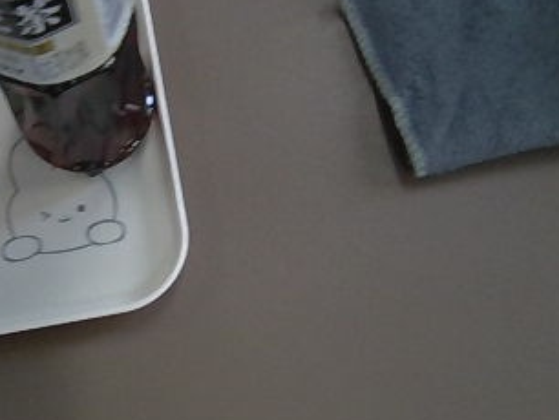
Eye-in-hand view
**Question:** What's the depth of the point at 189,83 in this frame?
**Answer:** Depth: 422 mm.

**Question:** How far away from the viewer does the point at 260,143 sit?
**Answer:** Close to 415 mm.

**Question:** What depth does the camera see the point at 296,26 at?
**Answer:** Close to 433 mm.

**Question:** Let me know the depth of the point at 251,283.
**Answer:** 395 mm from the camera.

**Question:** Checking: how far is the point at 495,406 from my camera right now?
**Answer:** It's about 384 mm away.

